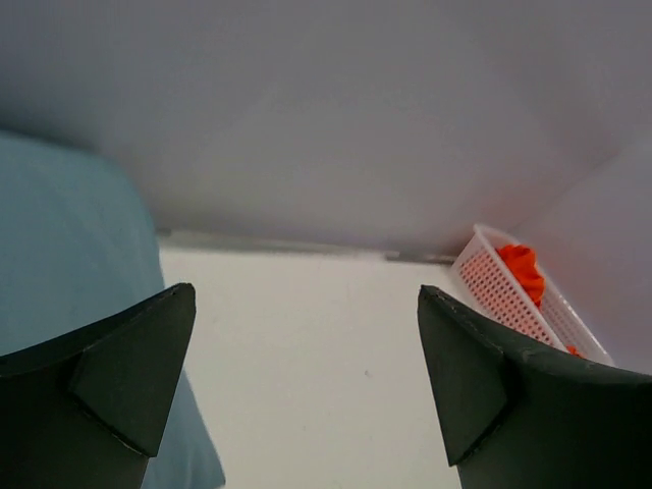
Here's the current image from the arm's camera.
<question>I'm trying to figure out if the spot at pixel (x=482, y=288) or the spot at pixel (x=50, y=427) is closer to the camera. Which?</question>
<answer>spot at pixel (x=50, y=427)</answer>
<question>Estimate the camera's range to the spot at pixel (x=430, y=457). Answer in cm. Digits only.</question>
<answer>44.3</answer>
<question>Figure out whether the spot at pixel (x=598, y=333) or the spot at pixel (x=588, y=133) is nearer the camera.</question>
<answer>spot at pixel (x=588, y=133)</answer>
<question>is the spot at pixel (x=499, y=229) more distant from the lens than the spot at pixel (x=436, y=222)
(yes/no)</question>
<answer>Yes.</answer>
